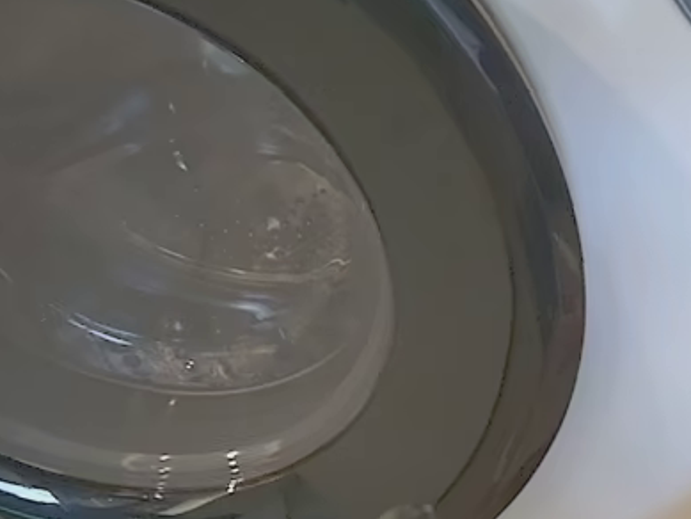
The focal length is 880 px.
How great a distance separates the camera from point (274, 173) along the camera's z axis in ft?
1.604

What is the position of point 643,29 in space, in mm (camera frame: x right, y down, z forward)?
(140, -112, 415)

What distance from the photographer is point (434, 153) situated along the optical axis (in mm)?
417

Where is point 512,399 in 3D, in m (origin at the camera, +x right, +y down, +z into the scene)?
(0.089, 0.076, 0.479)

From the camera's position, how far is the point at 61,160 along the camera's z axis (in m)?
0.500

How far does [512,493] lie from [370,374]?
111 millimetres

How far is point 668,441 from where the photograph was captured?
534 mm

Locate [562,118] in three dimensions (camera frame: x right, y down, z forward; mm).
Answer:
(105, -71, 437)

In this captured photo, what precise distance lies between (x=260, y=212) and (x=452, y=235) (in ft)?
0.372

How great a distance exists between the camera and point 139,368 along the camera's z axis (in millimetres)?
572

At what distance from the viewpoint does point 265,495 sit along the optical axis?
0.574 m

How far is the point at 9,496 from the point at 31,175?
0.210 metres

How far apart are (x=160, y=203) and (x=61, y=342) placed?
0.116 meters

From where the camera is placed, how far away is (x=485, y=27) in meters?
0.384

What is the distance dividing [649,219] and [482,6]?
5.48 inches

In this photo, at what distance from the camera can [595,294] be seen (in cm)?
48.2

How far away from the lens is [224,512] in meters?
0.584

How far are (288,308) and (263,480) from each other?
0.391ft
